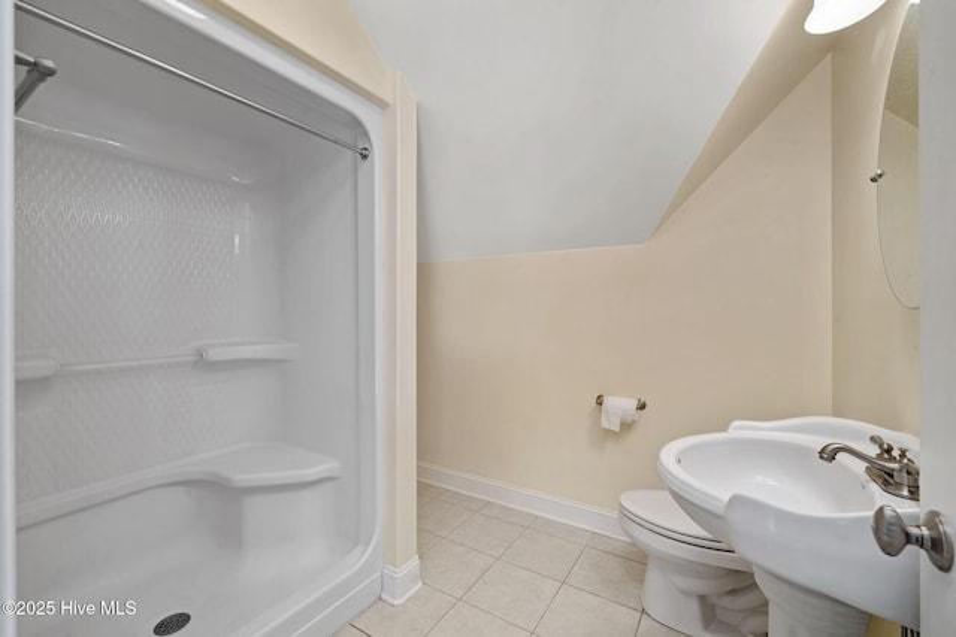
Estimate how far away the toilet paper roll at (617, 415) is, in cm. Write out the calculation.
Edges: (600, 411), (639, 411)
Actual size ≈ 18.1 cm
Apparent size = 639 - 600 = 39 px
Focal length ≈ 370 px
Depth = focal length * actual size / apparent size = 370 * 18.1 / 39 = 171.7 cm
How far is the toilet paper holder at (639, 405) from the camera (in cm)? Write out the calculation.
Edges: (595, 399), (647, 406)
Actual size ≈ 24.3 cm
Apparent size = sqrt((647 - 595)^2 + (406 - 399)^2) = 52 px
Depth = focal length * actual size / apparent size = 370 * 24.3 / 52 = 172.9 cm
